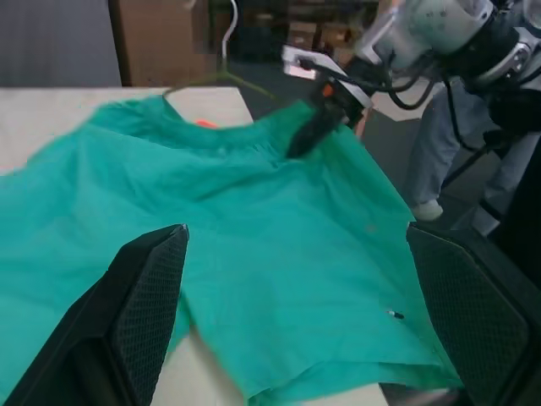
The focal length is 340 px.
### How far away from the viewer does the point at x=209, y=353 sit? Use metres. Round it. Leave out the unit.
0.22

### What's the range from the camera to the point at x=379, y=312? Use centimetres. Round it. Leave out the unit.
25

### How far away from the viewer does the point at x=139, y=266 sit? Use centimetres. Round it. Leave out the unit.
7

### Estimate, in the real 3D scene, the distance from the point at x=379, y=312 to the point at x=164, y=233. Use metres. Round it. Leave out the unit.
0.21

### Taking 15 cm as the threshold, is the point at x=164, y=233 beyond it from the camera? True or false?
false

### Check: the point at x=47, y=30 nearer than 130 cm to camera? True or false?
true

